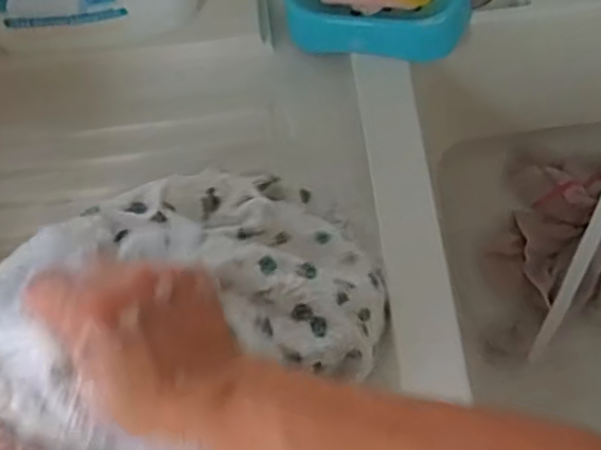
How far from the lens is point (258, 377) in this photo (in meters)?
0.36

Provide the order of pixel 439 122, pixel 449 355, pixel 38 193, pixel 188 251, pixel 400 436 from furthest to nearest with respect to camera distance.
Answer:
pixel 439 122 → pixel 38 193 → pixel 449 355 → pixel 188 251 → pixel 400 436

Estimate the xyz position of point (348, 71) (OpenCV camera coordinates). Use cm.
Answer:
(3.8, -12.1, 57.8)

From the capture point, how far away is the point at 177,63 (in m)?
0.59

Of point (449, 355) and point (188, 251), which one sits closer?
point (188, 251)

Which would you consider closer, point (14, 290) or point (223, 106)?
point (14, 290)

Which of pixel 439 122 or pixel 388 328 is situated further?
pixel 439 122

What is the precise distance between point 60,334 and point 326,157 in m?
0.27

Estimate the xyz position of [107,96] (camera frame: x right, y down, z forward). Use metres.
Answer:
(-0.153, -0.103, 0.598)

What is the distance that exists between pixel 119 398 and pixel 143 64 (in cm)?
32.4

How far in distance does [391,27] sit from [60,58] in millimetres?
264

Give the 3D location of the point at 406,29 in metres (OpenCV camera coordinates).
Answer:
(0.079, -0.147, 0.544)

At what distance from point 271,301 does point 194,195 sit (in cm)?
8.2

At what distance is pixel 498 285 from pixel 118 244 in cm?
37.7

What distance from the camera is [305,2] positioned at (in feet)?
1.89

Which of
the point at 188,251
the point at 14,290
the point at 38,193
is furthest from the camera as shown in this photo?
the point at 38,193

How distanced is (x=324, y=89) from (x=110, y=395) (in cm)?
30.9

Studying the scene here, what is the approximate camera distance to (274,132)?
0.57 meters

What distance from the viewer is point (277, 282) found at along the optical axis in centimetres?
46.7

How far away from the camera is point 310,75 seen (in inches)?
23.07

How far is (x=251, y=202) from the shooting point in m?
0.49

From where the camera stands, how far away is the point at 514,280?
67.5 centimetres

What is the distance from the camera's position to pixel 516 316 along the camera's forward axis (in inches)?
26.46
